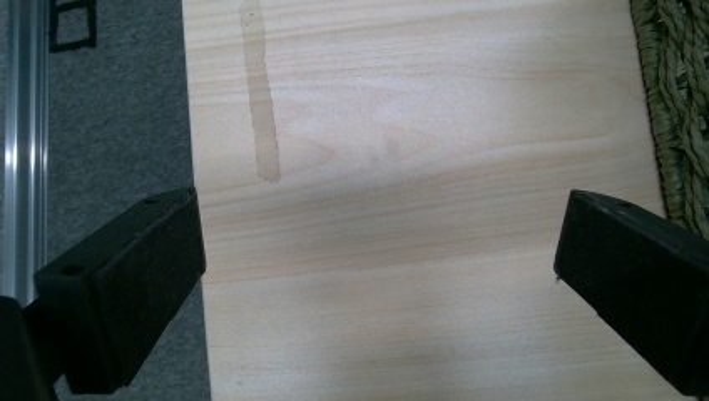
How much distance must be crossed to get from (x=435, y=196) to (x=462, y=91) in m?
0.046

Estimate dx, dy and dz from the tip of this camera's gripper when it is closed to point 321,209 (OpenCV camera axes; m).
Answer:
(-0.023, 0.002, 0.038)

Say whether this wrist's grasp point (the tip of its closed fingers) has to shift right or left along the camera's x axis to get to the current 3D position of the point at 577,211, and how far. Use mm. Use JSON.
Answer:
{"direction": "right", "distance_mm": 44}

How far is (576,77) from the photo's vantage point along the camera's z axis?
0.496 feet

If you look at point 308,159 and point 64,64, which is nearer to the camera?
point 308,159

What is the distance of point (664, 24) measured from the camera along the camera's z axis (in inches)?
5.43

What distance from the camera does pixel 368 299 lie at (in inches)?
5.73

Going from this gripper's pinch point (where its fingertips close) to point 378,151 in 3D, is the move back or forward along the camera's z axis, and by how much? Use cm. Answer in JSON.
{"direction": "forward", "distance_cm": 4.0}

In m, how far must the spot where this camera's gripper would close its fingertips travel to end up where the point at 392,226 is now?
0.038

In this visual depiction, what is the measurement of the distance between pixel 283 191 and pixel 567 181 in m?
0.116

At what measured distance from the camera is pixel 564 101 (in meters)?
0.150

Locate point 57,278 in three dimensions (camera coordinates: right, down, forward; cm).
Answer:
(-4.6, 1.2, 5.6)

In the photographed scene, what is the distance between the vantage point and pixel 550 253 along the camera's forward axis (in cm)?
14.5

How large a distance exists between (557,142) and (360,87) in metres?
0.085

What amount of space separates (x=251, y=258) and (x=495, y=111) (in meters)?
0.118

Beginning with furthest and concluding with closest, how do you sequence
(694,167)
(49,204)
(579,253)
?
(49,204) > (694,167) > (579,253)

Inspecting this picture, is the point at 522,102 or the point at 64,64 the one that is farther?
the point at 64,64

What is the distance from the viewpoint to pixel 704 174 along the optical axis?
0.127m

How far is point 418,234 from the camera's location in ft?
0.483

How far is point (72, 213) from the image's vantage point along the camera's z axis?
808 millimetres

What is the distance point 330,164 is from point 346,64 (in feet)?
0.145

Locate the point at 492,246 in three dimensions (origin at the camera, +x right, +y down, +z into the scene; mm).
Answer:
(55, 18, 146)

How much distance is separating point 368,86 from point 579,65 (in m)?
0.089

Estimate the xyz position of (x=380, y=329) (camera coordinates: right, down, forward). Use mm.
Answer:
(10, 51, 144)

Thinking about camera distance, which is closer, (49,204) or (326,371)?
(326,371)

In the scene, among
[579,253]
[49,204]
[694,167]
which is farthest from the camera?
[49,204]

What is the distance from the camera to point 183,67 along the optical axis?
83.6 cm
